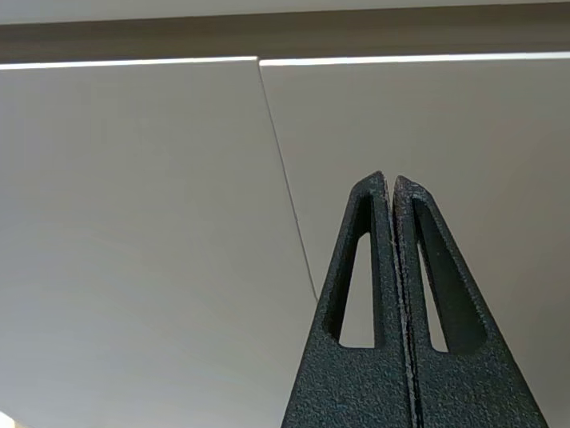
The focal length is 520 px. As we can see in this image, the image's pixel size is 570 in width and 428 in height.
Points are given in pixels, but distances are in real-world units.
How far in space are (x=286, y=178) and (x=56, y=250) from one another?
8.90 inches

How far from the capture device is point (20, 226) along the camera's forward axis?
1.437 feet

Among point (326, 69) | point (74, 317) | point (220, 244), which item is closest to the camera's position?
point (326, 69)

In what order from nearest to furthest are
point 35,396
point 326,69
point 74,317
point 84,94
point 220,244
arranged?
point 326,69 < point 84,94 < point 220,244 < point 74,317 < point 35,396

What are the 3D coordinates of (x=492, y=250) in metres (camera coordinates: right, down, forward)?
(0.145, 0.026, 0.348)

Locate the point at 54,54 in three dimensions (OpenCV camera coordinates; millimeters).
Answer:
(-131, -93, 315)

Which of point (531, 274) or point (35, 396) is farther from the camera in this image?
point (35, 396)

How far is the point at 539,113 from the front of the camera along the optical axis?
0.266 metres

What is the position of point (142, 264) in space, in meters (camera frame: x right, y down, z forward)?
(-0.115, 0.041, 0.445)

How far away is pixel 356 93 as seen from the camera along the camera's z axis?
28.3 centimetres

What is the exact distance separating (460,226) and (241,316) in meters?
0.225

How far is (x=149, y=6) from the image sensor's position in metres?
0.280

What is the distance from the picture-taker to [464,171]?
304mm

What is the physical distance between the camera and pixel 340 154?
316 millimetres

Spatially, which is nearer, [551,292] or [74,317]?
[551,292]

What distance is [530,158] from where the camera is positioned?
287mm

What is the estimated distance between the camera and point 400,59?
265 millimetres

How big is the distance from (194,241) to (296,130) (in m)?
0.143

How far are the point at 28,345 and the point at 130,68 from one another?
41.9 centimetres

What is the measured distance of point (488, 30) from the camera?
0.817 feet

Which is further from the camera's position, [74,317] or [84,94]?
[74,317]

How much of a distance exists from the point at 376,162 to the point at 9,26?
222 mm

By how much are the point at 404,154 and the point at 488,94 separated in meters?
0.061
